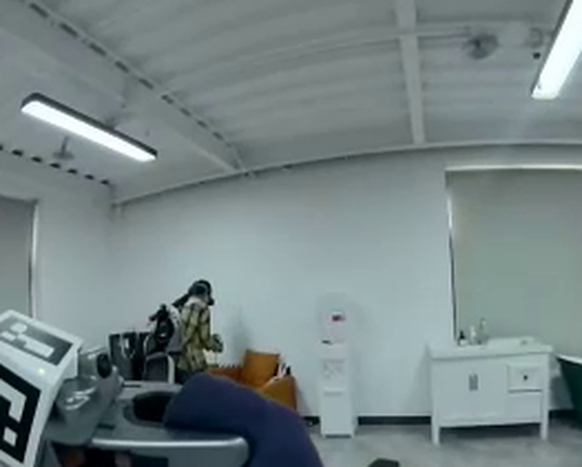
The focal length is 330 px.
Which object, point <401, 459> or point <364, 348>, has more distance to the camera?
point <364, 348>
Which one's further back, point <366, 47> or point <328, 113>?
point <328, 113>
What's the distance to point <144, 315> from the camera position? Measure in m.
4.01
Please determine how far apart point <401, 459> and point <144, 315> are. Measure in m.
3.32
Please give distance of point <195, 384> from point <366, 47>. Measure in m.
2.44
